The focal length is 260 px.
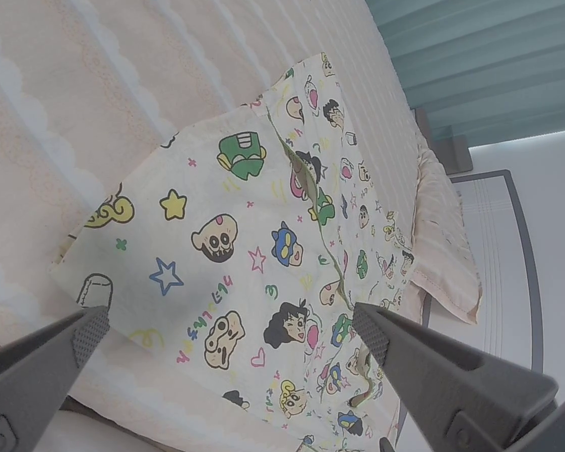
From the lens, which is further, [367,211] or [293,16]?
[367,211]

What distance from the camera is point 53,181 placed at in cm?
11.1

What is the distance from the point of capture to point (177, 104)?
0.181m

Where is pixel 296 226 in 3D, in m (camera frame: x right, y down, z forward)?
(0.016, 0.000, 0.296)

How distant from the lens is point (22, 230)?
0.324ft

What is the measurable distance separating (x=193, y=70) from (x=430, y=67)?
1594 mm

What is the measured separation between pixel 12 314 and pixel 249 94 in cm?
27.2

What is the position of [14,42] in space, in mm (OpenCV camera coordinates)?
(-158, -107, 78)

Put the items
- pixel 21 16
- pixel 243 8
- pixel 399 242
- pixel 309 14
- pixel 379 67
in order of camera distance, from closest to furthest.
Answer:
pixel 21 16 → pixel 243 8 → pixel 309 14 → pixel 399 242 → pixel 379 67

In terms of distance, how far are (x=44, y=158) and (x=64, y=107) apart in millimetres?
36

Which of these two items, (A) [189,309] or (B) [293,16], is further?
(B) [293,16]

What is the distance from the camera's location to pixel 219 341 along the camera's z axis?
0.685ft

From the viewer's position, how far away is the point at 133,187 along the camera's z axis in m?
0.151

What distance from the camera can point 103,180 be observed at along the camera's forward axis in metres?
0.137

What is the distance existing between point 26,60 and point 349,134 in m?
0.450

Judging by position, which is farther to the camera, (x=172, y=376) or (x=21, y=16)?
(x=172, y=376)

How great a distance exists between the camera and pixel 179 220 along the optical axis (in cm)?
17.9

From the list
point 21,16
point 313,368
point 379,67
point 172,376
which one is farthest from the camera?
point 379,67

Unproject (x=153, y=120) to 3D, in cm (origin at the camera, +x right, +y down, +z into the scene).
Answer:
(-9.4, -7.7, 16.6)

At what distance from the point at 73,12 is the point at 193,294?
0.748 feet

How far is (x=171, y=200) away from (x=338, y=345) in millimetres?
325

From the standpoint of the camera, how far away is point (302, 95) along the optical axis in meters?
0.333

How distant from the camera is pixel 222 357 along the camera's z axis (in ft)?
0.691
